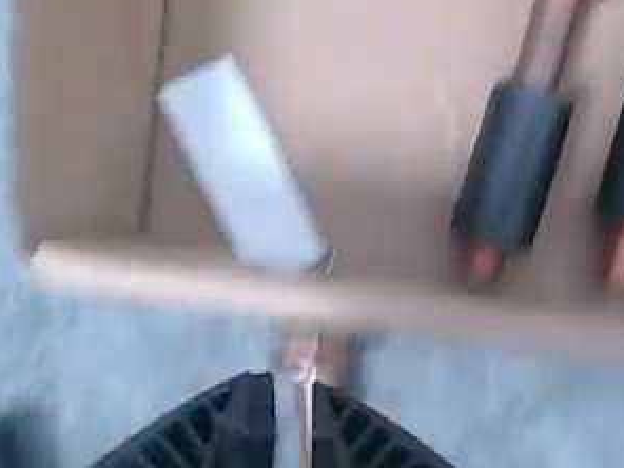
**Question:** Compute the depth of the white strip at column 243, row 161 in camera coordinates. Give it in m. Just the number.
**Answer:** 0.214

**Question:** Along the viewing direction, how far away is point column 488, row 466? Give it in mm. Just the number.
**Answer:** 212

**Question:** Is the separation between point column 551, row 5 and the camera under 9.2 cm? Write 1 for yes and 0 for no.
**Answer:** 0

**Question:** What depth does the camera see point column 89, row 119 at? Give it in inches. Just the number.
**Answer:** 7.1

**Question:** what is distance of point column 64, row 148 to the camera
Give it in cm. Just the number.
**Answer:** 17.0

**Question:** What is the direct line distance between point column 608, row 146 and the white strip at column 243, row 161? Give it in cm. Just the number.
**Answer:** 8.2

